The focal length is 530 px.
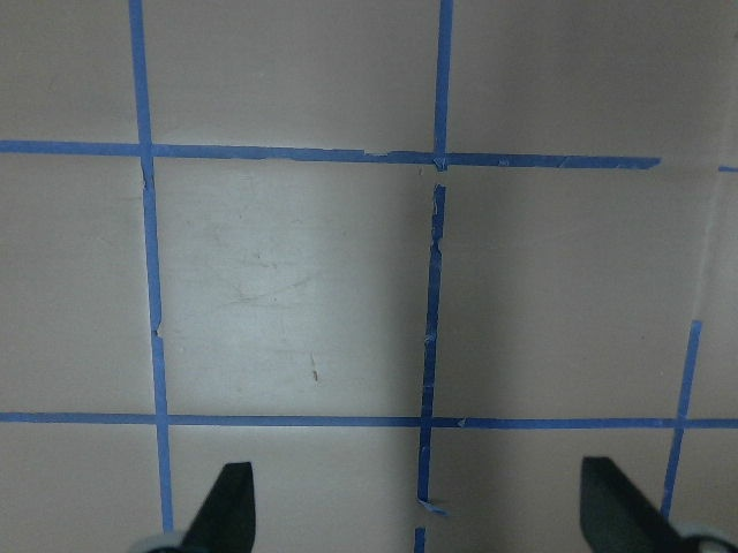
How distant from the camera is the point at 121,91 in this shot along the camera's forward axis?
421 millimetres

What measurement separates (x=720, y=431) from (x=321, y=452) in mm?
379

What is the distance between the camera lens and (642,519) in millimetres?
113

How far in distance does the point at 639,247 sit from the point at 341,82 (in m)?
0.29

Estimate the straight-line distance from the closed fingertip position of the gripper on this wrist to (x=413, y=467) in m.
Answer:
0.36

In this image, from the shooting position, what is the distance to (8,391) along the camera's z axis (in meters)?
0.47

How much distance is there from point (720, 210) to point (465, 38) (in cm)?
26.3

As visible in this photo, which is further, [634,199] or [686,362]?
[686,362]

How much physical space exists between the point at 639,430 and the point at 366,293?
0.29 meters

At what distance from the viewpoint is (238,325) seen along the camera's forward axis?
18.41 inches

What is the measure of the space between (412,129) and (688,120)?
22.9cm

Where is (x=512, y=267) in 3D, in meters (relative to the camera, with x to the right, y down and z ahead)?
(0.122, -0.009, 0.463)

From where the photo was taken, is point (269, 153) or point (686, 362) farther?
point (686, 362)

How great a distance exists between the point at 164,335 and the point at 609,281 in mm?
392

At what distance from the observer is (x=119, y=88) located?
421 millimetres

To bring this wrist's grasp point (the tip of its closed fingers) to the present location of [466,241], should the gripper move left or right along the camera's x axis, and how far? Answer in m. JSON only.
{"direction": "right", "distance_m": 0.068}

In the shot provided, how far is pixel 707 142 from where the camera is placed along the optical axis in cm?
44.5

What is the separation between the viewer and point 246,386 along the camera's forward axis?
0.48 metres

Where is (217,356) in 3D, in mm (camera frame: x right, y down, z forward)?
(-137, 69, 473)

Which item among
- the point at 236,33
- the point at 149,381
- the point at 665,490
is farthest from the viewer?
the point at 665,490

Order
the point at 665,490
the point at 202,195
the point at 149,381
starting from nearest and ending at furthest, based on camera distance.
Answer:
the point at 202,195 < the point at 149,381 < the point at 665,490

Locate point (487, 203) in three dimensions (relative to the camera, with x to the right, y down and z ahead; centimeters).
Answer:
(9.7, -6.4, 45.0)

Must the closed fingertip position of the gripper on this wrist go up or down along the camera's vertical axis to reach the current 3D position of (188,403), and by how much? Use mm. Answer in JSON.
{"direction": "down", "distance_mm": 55}

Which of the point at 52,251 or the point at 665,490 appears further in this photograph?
the point at 665,490

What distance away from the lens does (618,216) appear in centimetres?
45.6

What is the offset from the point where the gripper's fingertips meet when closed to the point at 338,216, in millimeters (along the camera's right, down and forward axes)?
(-41, -110, 289)

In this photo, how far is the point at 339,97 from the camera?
0.43 meters
